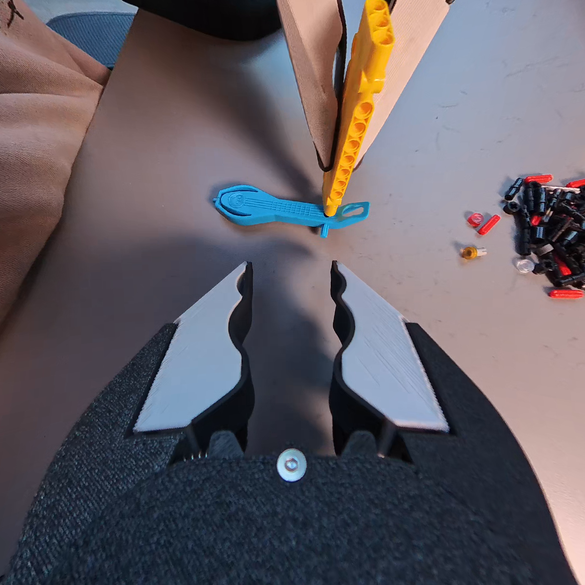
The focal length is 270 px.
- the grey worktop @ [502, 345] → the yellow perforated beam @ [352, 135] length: 13.9 cm
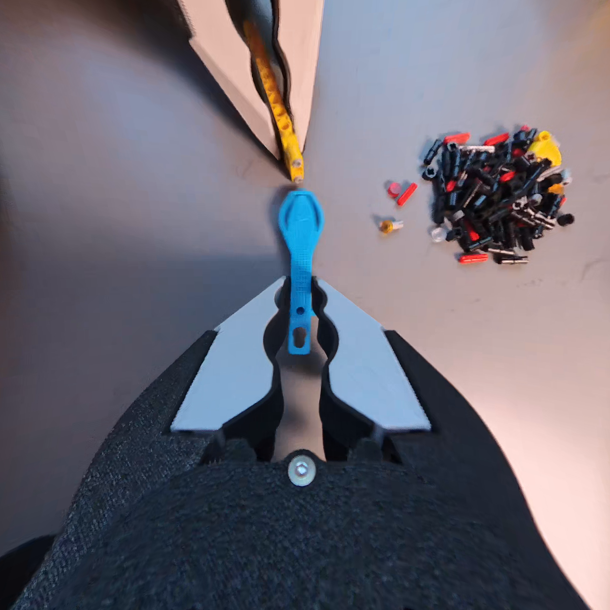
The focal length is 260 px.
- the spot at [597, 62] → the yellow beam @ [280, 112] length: 22.5 cm
